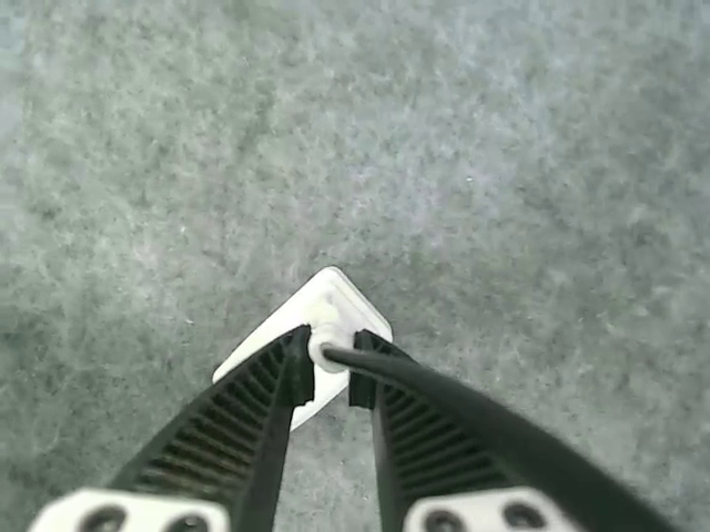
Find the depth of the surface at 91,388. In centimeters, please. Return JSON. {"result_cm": 15.6}
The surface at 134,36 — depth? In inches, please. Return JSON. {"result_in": 5.7}
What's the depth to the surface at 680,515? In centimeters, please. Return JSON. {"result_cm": 15.8}
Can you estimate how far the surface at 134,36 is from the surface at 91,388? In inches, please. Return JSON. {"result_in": 4.2}
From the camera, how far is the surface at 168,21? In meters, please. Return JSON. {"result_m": 0.145}
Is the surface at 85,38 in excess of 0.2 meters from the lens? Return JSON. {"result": false}
